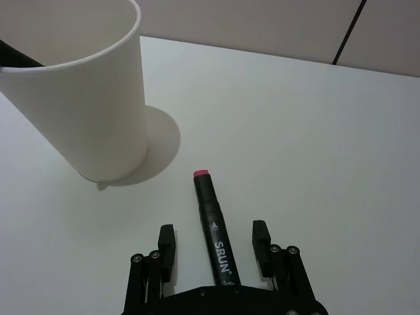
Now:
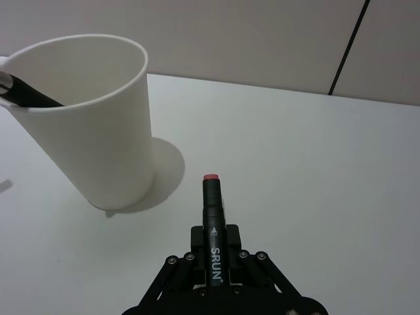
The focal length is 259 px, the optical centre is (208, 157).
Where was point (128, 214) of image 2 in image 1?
[121, 186]
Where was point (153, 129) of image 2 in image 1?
[147, 98]
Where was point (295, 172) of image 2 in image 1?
[296, 147]
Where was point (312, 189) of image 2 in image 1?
[312, 165]
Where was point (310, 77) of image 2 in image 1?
[316, 44]
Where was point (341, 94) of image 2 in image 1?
[346, 64]
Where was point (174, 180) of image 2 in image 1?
[169, 152]
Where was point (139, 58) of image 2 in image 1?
[131, 13]
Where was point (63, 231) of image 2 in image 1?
[52, 203]
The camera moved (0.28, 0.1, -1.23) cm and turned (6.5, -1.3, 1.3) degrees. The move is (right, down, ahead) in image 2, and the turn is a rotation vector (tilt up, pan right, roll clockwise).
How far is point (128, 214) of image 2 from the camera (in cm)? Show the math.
In image 1: (121, 186)
Lens distortion: small
Corrected for the turn = (121, 186) rotated by (-6.5, 1.3, -1.3) degrees = (127, 218)
Parallax in y = 218 - 214 = 4 px, too small to triangulate
Depth ~ 22.0 cm
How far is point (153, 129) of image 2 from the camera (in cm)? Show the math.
In image 1: (147, 98)
Lens distortion: small
Corrected for the turn = (147, 98) rotated by (-6.5, 1.3, -1.3) degrees = (153, 130)
Parallax in y = 130 - 129 = 1 px, too small to triangulate
Depth ~ 29.2 cm
